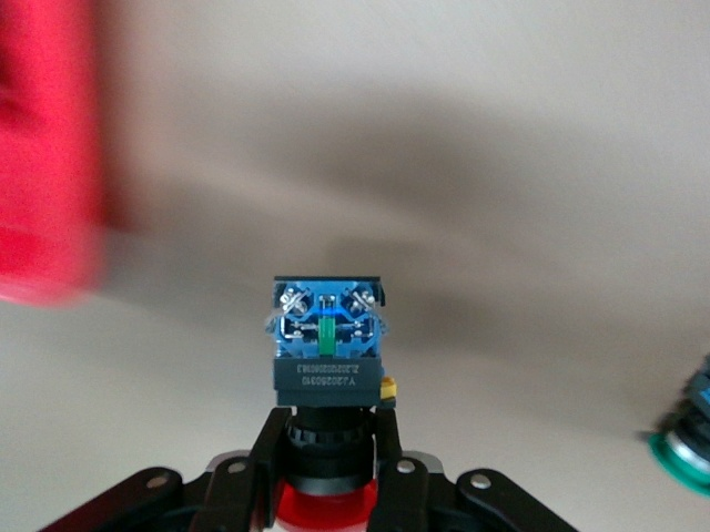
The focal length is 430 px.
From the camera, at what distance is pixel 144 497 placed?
0.102 meters

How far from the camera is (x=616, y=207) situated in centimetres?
18.6

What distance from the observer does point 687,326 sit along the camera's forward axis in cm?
21.1

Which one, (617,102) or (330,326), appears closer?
(330,326)

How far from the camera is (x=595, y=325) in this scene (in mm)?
215

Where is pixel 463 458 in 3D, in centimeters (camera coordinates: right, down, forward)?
(6.5, 11.6, 26.4)

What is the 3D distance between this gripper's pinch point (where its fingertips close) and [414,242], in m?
0.093

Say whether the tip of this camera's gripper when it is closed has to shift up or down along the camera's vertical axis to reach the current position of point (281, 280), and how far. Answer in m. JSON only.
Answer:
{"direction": "up", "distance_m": 0.059}

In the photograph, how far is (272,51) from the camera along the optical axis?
17.1cm

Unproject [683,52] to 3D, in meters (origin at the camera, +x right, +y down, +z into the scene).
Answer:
(0.120, -0.081, 0.158)

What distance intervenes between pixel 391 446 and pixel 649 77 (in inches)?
6.52

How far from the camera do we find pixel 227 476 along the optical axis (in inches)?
4.42

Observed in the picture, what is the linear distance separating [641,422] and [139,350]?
0.951 ft

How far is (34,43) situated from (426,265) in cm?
19.0

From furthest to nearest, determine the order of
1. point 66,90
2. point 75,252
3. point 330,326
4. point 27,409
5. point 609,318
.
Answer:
1. point 27,409
2. point 609,318
3. point 75,252
4. point 66,90
5. point 330,326

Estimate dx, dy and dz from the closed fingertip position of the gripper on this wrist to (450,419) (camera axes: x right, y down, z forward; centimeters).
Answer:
(6.4, 2.5, 8.6)

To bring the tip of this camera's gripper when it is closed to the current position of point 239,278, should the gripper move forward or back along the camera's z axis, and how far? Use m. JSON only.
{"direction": "forward", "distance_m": 0.056}

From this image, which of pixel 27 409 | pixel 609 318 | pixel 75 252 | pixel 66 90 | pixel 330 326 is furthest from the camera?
pixel 27 409

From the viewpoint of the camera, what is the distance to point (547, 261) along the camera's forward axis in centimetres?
20.2

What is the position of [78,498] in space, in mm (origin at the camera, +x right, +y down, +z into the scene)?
(-210, 170, 319)

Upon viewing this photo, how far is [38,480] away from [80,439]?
0.216 feet

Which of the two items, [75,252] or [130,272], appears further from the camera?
[130,272]

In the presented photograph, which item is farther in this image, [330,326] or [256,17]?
[256,17]

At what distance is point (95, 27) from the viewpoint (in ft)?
0.561

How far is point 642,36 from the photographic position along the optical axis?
157 mm

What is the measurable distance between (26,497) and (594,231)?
42.6 centimetres

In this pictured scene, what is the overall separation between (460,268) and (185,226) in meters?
0.135
